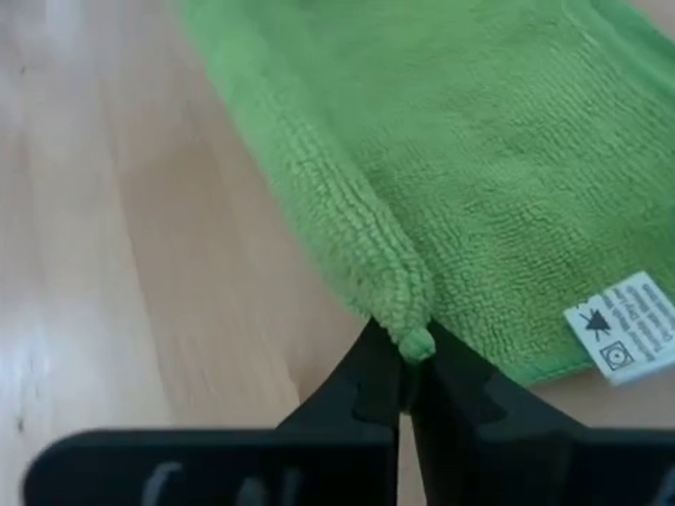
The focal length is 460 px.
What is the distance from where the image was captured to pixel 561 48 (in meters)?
0.15

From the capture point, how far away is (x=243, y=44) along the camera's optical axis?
151mm

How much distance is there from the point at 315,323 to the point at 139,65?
16.8 centimetres

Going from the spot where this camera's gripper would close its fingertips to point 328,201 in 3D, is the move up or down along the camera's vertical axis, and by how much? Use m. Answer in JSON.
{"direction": "up", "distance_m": 0.032}

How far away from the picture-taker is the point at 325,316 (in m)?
0.15

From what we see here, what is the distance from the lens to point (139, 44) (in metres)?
0.24

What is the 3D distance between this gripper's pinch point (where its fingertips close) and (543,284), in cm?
4.3

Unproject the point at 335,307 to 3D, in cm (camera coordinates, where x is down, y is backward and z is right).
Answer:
(1.8, -14.9, 0.0)

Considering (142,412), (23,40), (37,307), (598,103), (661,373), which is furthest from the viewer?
(23,40)

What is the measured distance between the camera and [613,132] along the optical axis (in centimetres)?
13.0

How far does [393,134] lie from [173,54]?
0.434ft

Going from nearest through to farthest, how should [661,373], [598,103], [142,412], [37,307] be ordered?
[661,373] → [598,103] → [142,412] → [37,307]

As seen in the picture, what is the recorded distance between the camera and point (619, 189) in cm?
12.4

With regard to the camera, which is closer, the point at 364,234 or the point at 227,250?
the point at 364,234

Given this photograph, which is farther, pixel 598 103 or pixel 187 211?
pixel 187 211

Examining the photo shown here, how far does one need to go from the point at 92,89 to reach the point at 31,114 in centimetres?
4.0

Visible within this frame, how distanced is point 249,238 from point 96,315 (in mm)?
72

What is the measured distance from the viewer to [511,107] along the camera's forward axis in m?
0.14

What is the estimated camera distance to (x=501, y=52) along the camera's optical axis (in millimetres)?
154

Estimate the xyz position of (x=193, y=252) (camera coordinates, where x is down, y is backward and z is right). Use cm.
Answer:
(0.0, -17.8, -5.5)

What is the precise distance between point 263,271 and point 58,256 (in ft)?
0.34

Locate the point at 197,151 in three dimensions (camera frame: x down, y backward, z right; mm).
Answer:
(-43, -196, -58)

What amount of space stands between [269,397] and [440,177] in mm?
88

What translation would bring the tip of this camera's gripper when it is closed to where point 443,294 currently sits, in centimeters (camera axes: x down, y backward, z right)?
(-0.7, -1.9, 1.2)

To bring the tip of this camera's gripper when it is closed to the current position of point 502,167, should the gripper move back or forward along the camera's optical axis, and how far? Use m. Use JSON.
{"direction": "forward", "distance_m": 0.029}

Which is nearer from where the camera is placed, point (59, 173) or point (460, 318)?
point (460, 318)

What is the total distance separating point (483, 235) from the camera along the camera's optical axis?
131 millimetres
